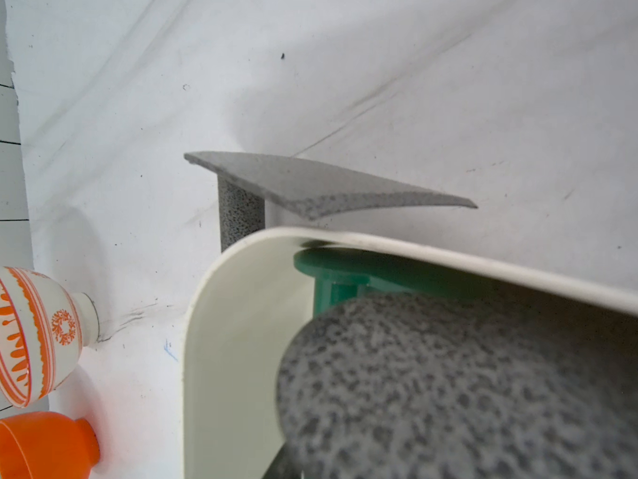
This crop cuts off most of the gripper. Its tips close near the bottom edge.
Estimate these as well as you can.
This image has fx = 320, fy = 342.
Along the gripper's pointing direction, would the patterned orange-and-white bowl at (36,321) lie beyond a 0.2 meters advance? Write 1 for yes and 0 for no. 0
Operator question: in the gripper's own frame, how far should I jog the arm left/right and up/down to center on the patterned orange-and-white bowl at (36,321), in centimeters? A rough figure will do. left: 25, down: 5
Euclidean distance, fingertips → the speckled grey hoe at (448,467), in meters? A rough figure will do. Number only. 0.05
